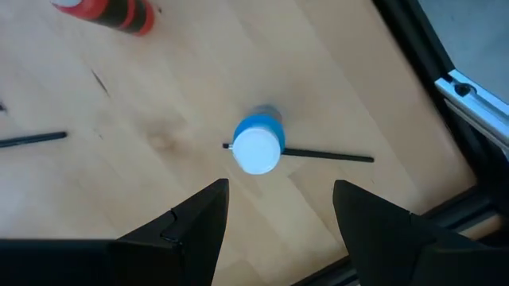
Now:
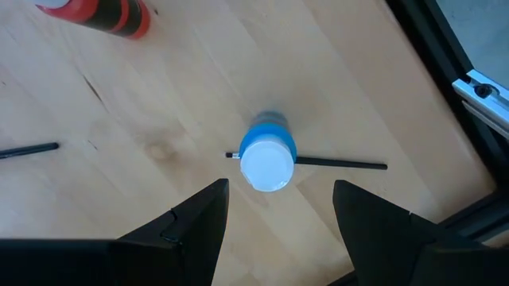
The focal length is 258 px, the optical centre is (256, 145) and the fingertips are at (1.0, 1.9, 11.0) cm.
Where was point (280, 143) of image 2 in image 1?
[269, 131]
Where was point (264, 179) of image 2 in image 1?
[253, 162]
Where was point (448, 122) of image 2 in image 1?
[432, 119]
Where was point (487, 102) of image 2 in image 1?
[466, 101]
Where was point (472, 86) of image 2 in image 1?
[453, 85]
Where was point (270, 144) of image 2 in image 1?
[259, 132]
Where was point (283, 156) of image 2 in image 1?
[271, 143]
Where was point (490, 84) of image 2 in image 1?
[469, 83]
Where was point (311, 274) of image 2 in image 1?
[302, 261]
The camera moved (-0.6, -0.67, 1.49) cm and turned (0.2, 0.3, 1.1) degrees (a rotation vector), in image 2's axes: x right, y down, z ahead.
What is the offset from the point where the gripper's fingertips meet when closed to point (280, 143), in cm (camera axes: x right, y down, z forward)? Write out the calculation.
Same point in image 1: (269, 131)
Lens distortion: small
With the camera's turn undone = (269, 131) rotated by (-0.2, -0.3, -1.1) degrees = (267, 132)
Parallax in x = 267 - 280 = -13 px
Pixels from centre = 267 - 256 = 11 px
Depth = (focal length × move right - pixels from centre × move ahead) / parallax = (258 × (-0.6) - 11 × 1.49) / (-13) = (-154.8 - 16.39) / (-13) = -171.19 / (-13) = 13.2 cm
Right of the camera = (x - centre x) × depth / focal length = (280 - 256) × 13.2 / 258 = 1.2 cm
Down from the camera = (y - centre y) × depth / focal length = (143 - 145) × 13.2 / 258 = -0.1 cm
From the fingertips = (right, down, depth) - fingertips = (1.2, -0.1, 13.2) - (1.0, 1.9, 11.0) = (0.2, -2.0, 2.2) cm
Between the fingers? no
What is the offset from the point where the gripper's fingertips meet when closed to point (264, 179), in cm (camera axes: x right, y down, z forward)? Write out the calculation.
Same point in image 1: (253, 162)
Lens distortion: small
With the camera's turn undone = (253, 162) rotated by (-0.2, -0.3, -1.1) degrees = (252, 163)
Parallax in y = 163 - 179 = -16 px
Pixels from centre = 163 - 145 = 18 px
Depth = (focal length × move down - pixels from centre × move ahead) / parallax = (258 × (-0.67) - 18 × 1.49) / (-16) = (-172.86 - 26.82) / (-16) = -199.68 / (-16) = 12.5 cm
Right of the camera = (x - centre x) × depth / focal length = (264 - 256) × 12.5 / 258 = 0.4 cm
Down from the camera = (y - centre y) × depth / focal length = (179 - 145) × 12.5 / 258 = 1.6 cm
From the fingertips = (right, down, depth) - fingertips = (0.4, 1.6, 12.5) - (1.0, 1.9, 11.0) = (-0.6, -0.3, 1.5) cm
Between the fingers? no
